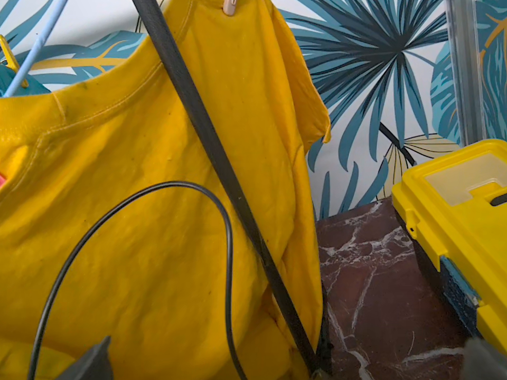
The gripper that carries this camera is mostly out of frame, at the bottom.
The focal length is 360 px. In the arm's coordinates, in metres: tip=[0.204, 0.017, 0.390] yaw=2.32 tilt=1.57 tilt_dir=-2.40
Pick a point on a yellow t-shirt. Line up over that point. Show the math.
Yellow t-shirt: pixel (142, 263)
Spot straight below the gripper: below the image
Offset right in the image ≈ -0.130 m
Offset up in the image ≈ 0.136 m
Image right, in the arm's axes = (cos(yaw), sin(yaw)) = (cos(2.32), sin(2.32)) = (-0.681, 0.732)
Image up, in the arm's axes = (-sin(yaw), cos(yaw)) = (-0.732, -0.681)
Move = offset right × image right + offset up × image up = -0.130 × (-0.681, 0.732) + 0.136 × (-0.732, -0.681) = (-0.011, -0.188) m
New position = tip + move = (0.204, 0.017) + (-0.011, -0.188) = (0.193, -0.171) m
Length of the move = √((-0.011)² + (-0.188)²) = 0.188 m
Lined up before the move (within 0.02 m)? 0.188 ≥ 0.02, so no
